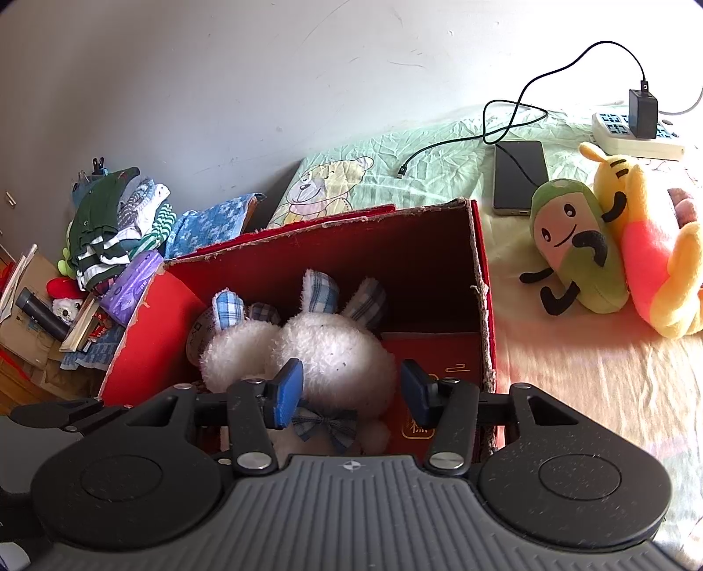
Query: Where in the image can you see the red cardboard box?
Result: (479, 264)
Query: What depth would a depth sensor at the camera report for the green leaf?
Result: There isn't a green leaf in this view.
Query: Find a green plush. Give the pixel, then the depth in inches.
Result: (576, 246), 7.9 inches
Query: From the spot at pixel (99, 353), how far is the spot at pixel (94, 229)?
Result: I'd say 10.0 inches.
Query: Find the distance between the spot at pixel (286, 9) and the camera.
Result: That's 15.7 inches.
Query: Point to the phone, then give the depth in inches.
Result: (521, 176), 14.2 inches
